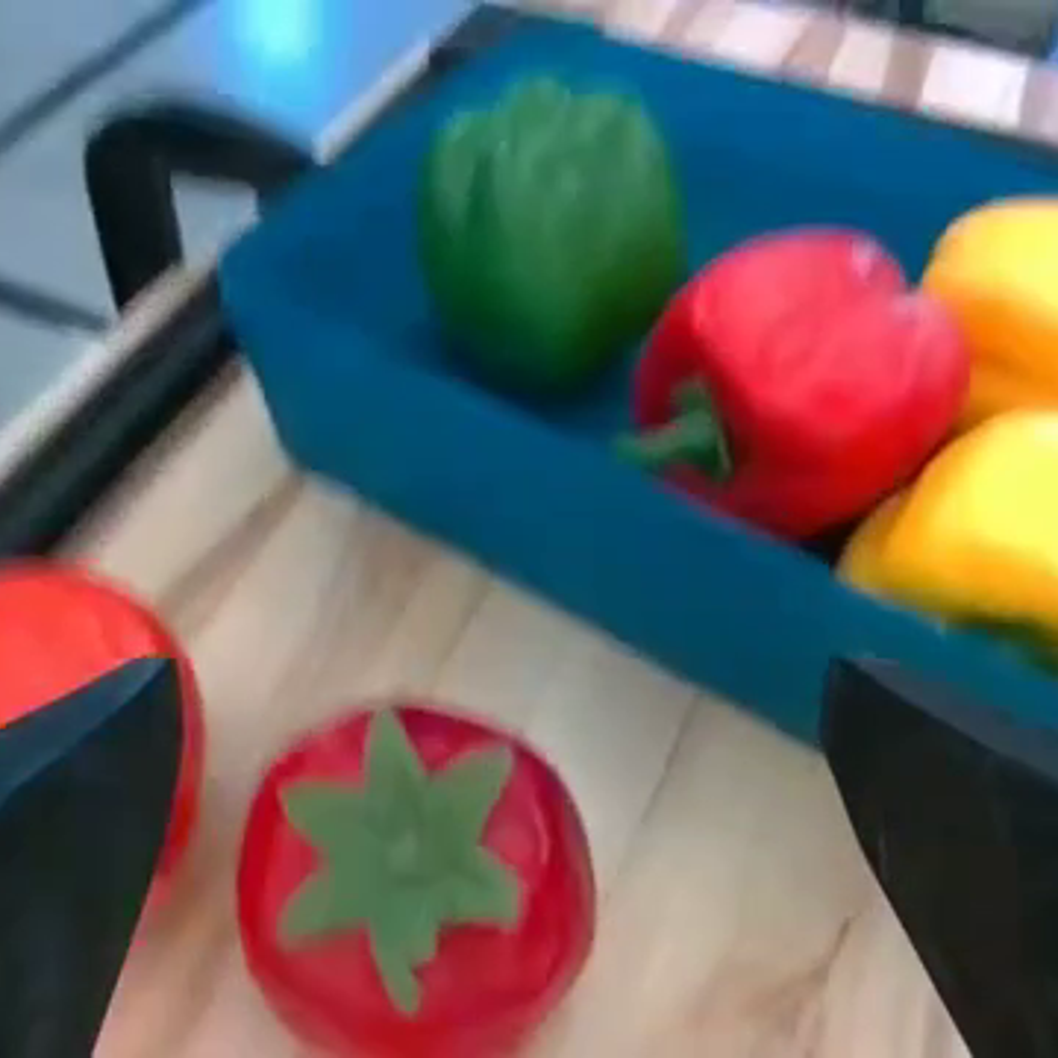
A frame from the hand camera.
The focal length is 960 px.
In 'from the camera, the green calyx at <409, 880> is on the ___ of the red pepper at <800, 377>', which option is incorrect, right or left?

right

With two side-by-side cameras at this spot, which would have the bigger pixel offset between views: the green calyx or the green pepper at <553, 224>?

the green calyx

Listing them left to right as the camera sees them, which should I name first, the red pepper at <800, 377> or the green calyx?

the green calyx

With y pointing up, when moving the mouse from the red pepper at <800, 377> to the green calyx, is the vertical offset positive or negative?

negative

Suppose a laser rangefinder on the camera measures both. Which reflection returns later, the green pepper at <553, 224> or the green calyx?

the green pepper

